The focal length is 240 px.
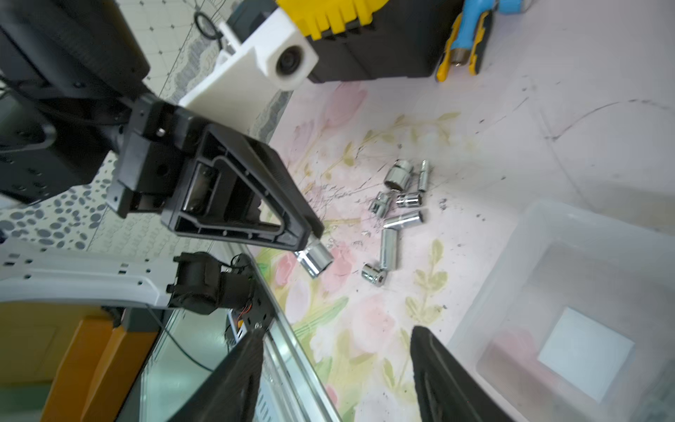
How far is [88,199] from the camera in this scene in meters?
0.55

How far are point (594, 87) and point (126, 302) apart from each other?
2.009 feet

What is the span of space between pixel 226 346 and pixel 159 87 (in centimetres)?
54.3

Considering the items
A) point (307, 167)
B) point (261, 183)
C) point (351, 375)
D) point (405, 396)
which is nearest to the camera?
point (261, 183)

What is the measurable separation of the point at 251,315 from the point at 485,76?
51.4cm

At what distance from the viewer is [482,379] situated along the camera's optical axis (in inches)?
8.10

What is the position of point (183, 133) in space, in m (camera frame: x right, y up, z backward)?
(-0.082, 0.037, -0.128)

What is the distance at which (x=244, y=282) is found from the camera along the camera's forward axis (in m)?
0.47

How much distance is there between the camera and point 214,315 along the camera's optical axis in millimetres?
556

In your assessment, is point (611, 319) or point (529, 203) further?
point (529, 203)

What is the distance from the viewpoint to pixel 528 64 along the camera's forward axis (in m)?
0.26

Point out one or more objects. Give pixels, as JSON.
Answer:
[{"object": "short chrome steel socket", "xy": [317, 259]}]

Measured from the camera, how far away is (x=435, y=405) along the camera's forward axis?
0.239ft

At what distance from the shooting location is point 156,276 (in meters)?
0.37

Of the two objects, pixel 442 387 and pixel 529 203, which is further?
pixel 529 203

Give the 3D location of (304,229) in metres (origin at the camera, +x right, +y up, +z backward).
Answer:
(-0.016, -0.012, -0.128)

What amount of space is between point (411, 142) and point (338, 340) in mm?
275

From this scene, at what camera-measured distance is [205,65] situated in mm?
560
